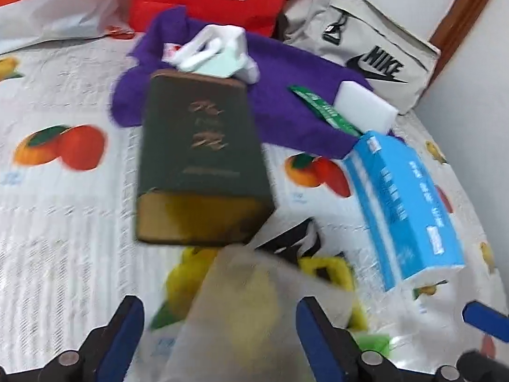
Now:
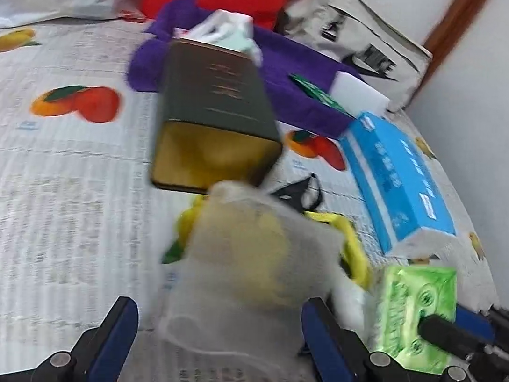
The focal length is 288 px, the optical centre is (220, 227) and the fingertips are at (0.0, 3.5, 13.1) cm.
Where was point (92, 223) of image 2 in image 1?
[81, 289]
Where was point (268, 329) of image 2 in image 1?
out of view
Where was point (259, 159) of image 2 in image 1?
[248, 213]
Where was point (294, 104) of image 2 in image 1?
[293, 128]
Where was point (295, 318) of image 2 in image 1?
out of view
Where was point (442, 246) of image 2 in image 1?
[449, 275]
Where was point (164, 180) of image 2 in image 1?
[151, 235]
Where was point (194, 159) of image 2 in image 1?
[178, 219]
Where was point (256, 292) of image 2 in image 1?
[248, 355]
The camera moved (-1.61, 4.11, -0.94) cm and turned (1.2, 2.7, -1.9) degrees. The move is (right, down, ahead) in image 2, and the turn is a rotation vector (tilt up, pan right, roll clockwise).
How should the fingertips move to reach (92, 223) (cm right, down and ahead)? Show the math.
Match in image 1: (81, 289)
Lens distortion: too large to triangulate
Depth ≈ 16.4 cm
Right of the camera ≈ -7.8 cm
Down from the camera ≈ -0.3 cm
Offset = (right, down, depth) − fingertips = (-7.8, -0.3, 16.4) − (0.0, 3.5, 13.1) = (-7.8, -3.8, 3.3) cm
Between the fingers? no
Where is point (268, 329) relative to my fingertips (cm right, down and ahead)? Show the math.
Match in image 1: out of view, so can't triangulate
Depth ≈ 15.4 cm
Right of the camera ≈ 2.7 cm
Down from the camera ≈ 5.7 cm
Offset = (right, down, depth) − fingertips = (2.7, 5.7, 15.4) − (0.0, 3.5, 13.1) = (2.7, 2.2, 2.3) cm
Between the fingers? no
